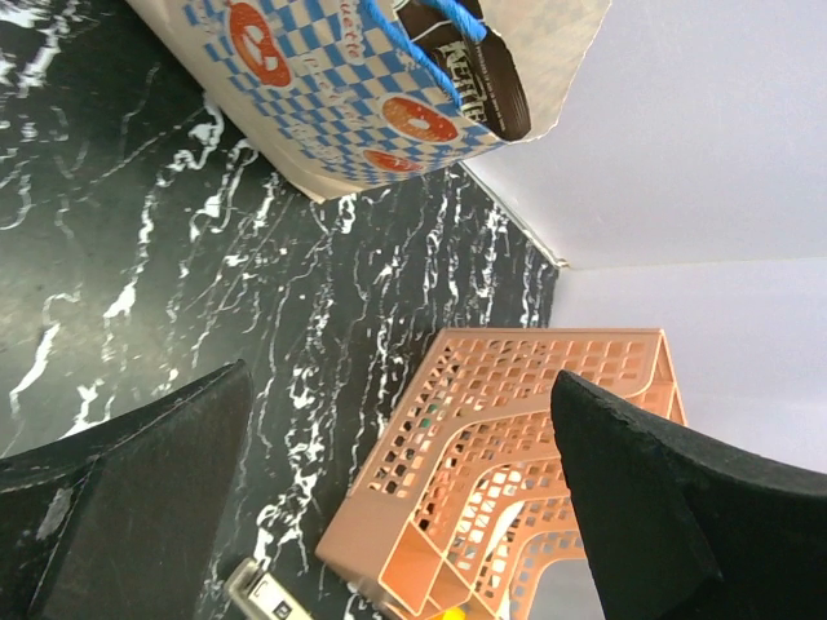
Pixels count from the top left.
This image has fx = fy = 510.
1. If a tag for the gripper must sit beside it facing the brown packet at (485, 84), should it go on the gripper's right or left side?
right
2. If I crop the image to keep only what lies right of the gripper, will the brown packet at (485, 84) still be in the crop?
yes
